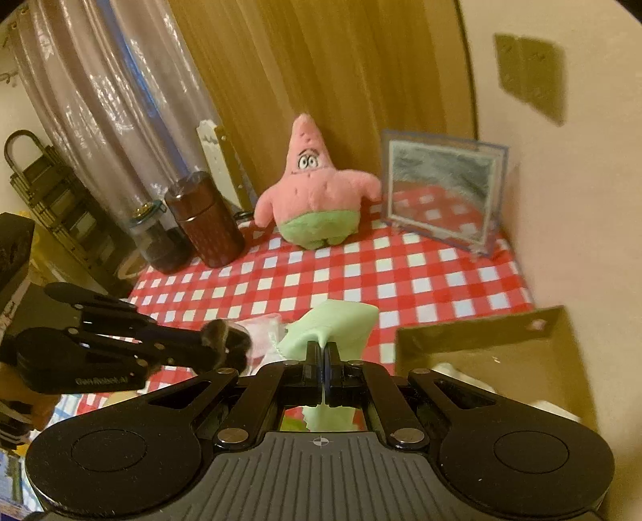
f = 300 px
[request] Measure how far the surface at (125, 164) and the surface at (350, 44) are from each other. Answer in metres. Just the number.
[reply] 1.740
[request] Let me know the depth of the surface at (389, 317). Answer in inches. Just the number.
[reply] 16.3
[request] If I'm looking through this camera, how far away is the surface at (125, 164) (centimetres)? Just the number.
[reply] 152.0
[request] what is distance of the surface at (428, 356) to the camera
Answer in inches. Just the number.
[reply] 13.7
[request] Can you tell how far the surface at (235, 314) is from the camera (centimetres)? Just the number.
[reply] 51.5
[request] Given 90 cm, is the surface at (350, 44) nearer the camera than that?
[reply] Yes.
